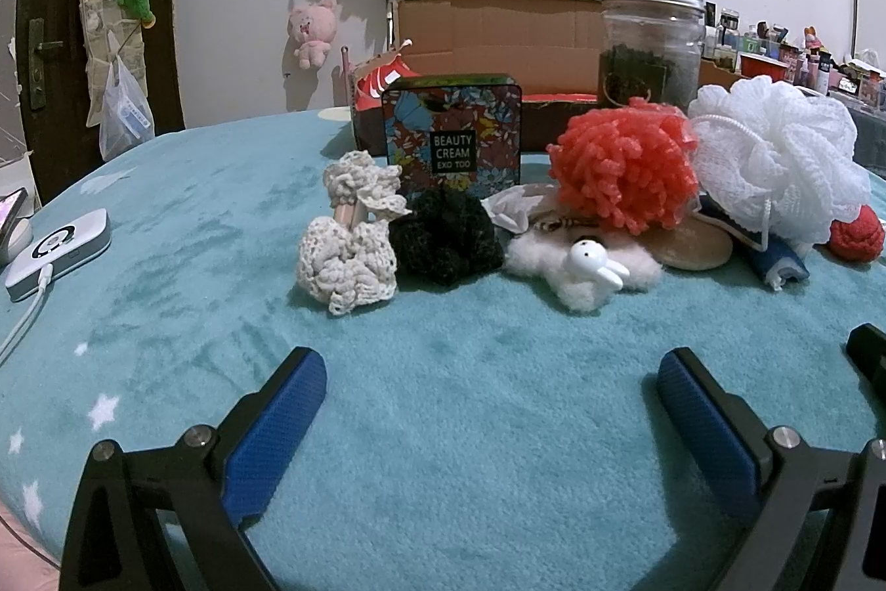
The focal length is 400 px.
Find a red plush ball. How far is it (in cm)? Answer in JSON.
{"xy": [623, 170], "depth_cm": 13.3}
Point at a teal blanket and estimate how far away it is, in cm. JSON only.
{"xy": [491, 469], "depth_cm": 8.4}
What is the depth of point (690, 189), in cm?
13.9
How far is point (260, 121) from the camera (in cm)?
45.4
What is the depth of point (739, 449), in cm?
6.0
